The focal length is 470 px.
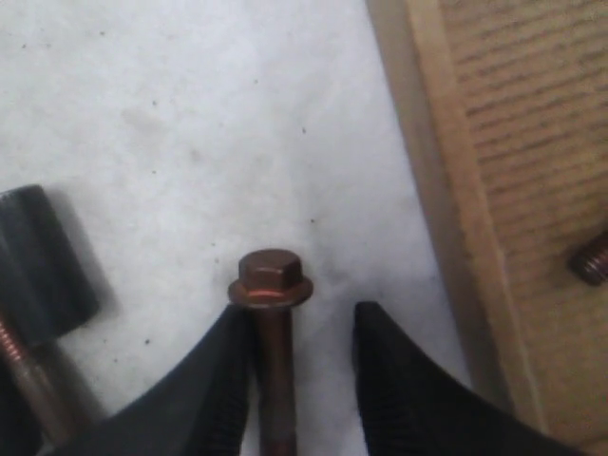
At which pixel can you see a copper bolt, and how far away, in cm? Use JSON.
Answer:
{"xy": [275, 313], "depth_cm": 10.8}

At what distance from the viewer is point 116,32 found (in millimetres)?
109

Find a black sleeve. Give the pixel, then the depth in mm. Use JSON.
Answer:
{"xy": [37, 256], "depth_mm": 102}

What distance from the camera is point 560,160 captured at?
0.386ft

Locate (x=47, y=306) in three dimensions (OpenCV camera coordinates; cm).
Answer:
(-5.7, 2.2, 10.3)

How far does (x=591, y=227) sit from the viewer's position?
12.0cm

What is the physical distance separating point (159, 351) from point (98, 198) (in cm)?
4.2

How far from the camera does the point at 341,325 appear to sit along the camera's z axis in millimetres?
123

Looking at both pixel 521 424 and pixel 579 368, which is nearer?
pixel 521 424

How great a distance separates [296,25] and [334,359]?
0.086 m

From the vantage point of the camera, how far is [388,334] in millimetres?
97

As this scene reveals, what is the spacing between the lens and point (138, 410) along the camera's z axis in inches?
2.76

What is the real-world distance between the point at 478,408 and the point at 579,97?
8.3 cm

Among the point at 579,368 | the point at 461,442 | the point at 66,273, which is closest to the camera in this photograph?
the point at 461,442

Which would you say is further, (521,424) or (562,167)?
(562,167)

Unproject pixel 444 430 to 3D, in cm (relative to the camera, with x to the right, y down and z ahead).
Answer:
(1.9, 3.1, 6.5)

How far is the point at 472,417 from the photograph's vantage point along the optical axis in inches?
2.73

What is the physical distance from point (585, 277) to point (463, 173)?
2.46 inches

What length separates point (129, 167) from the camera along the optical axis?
4.50 inches
